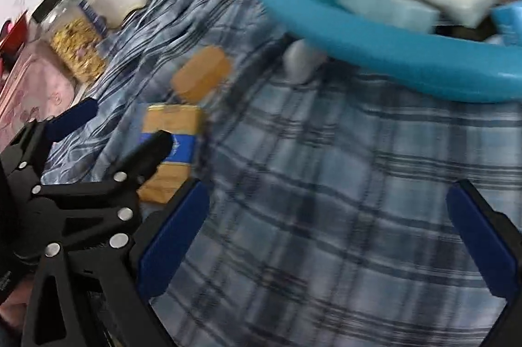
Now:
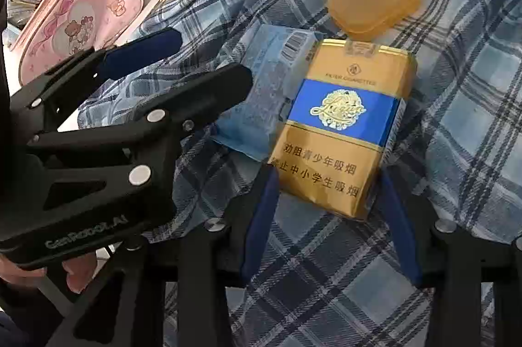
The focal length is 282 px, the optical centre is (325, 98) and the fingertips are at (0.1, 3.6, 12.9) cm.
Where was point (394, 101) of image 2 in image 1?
[193, 137]
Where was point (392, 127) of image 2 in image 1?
[195, 151]
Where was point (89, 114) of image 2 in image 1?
[46, 178]
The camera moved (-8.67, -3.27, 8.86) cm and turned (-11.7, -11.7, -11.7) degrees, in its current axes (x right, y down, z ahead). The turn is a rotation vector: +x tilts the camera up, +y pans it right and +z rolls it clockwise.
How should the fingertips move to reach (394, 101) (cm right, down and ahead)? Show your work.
Match in image 1: (193, 137)
Lens distortion: too large to triangulate
Depth by eye ≈ 11.4 cm
Right of the camera = (x − centre x) × depth ÷ focal length = (394 − 325) × 11.4 ÷ 282 = 2.8 cm
Down from the camera = (y − centre y) × depth ÷ focal length = (101 − 98) × 11.4 ÷ 282 = 0.1 cm
Offset = (right, down, depth) − fingertips = (2.8, 0.1, 11.4) − (0.1, 3.6, 12.9) = (2.7, -3.5, -1.5) cm
Would the fingertips close on that exact spot? no
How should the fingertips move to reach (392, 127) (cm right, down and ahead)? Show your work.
Match in image 1: (195, 151)
Lens distortion: too large to triangulate
Depth by eye ≈ 11.4 cm
Right of the camera = (x − centre x) × depth ÷ focal length = (392 − 325) × 11.4 ÷ 282 = 2.7 cm
Down from the camera = (y − centre y) × depth ÷ focal length = (127 − 98) × 11.4 ÷ 282 = 1.2 cm
Offset = (right, down, depth) − fingertips = (2.7, 1.2, 11.4) − (0.1, 3.6, 12.9) = (2.6, -2.4, -1.5) cm
Would the fingertips close on that exact spot? no
